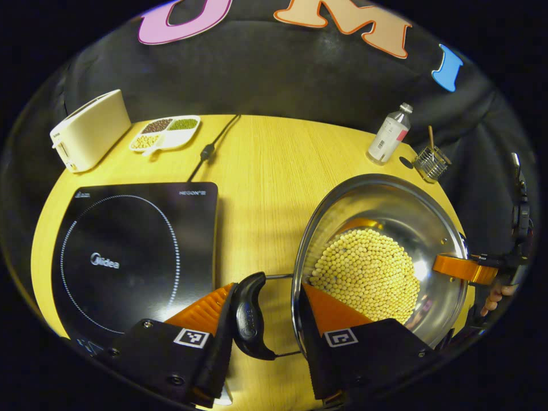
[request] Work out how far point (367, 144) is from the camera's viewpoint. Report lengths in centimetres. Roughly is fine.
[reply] 44 centimetres
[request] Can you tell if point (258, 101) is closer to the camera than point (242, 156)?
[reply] No
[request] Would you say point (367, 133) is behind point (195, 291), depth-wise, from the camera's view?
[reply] Yes
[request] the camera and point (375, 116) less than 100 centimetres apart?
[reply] Yes
